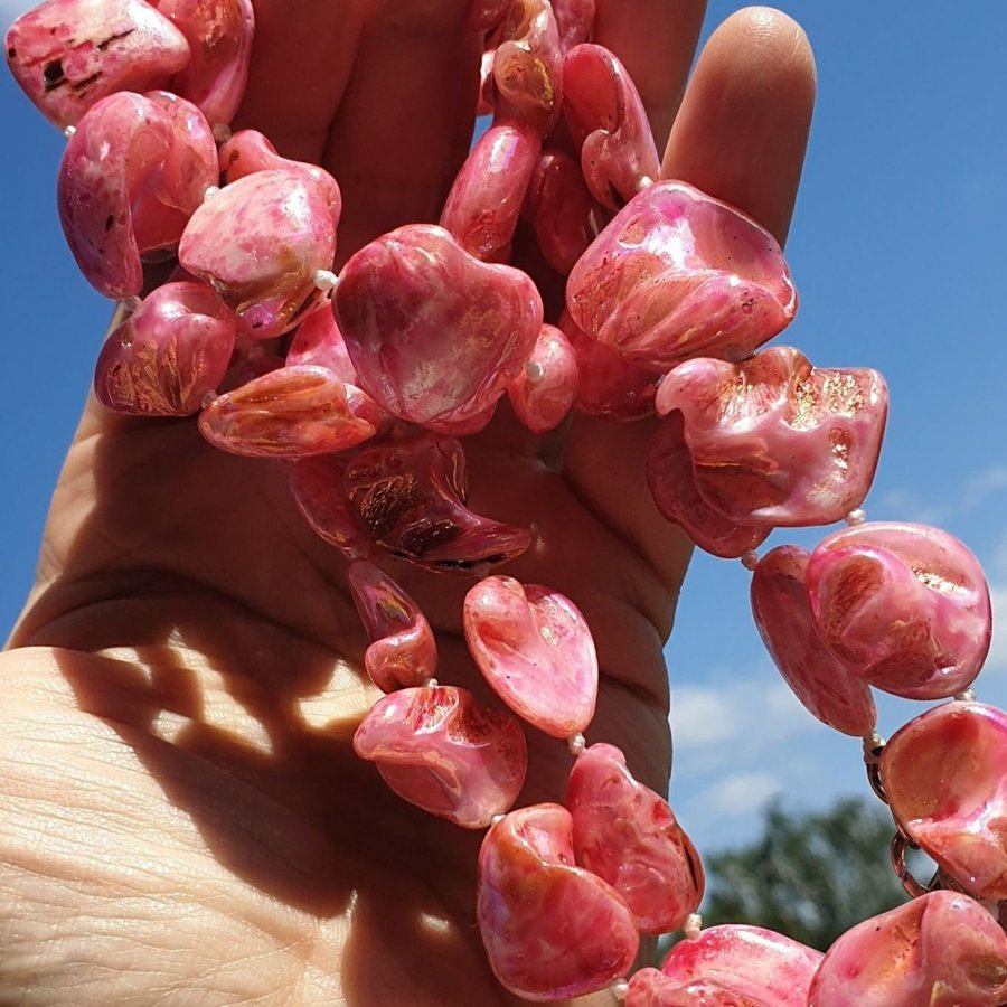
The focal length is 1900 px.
From the lens, the irregular shaped bead near column 680, row 280 is about 9 in away.
The picture puts pixel column 637, row 539 at a depth of 10 in.
Pixel column 419, row 830 is at a depth of 9 in.
Along the camera's viewing axis, pixel column 634, row 328 is 9 in out.
Pixel column 374, row 278 sits 8 in from the camera.
